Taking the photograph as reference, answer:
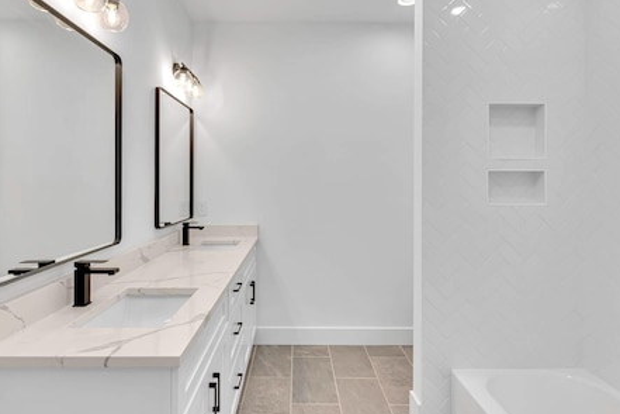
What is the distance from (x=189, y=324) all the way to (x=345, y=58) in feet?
9.63

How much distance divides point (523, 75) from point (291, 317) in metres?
2.45

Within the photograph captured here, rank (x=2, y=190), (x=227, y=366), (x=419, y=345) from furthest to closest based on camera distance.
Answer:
(x=419, y=345) → (x=227, y=366) → (x=2, y=190)

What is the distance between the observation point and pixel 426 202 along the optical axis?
2550mm

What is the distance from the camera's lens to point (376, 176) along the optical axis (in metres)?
3.89

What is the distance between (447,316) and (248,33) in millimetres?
2671

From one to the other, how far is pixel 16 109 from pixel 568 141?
257 centimetres

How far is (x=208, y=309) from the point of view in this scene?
1.64m

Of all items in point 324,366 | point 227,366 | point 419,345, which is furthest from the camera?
point 324,366

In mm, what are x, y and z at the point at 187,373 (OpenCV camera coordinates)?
(-364, 493, 1375)

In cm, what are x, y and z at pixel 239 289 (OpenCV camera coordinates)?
(-42, 48, 274)

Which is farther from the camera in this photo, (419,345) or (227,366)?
(419,345)

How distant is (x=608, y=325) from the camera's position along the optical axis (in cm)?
243

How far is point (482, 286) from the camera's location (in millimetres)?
2580

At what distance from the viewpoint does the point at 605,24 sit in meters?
2.44

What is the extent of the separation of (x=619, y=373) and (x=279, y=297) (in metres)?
2.32

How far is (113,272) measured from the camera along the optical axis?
1654mm

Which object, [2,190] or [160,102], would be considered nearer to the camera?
[2,190]

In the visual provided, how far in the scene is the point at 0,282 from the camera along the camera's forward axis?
1323mm

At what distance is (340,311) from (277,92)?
188cm

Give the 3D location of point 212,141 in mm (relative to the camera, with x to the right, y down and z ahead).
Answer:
(-800, -536, 3809)

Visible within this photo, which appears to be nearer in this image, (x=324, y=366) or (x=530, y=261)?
(x=530, y=261)

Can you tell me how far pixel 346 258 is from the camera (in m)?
3.89
